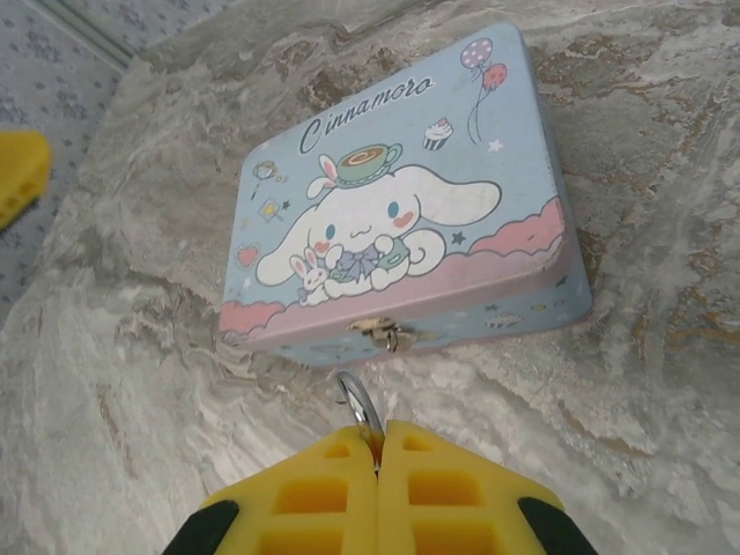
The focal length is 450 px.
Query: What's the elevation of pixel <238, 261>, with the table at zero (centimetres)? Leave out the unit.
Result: 7.5
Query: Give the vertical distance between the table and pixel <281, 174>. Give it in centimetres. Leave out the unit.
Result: 7.5
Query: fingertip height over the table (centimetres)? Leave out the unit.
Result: 13.8
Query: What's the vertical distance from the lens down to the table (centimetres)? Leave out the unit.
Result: 22.2
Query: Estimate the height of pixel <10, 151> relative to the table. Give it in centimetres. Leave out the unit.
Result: 16.5
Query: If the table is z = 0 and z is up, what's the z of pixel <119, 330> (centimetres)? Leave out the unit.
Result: 0.0
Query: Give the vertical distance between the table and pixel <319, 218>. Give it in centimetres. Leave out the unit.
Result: 7.5
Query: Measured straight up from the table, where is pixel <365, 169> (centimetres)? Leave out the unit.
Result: 7.5
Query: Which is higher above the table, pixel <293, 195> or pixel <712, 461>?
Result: pixel <293, 195>
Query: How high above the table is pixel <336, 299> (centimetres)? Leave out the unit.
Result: 7.5
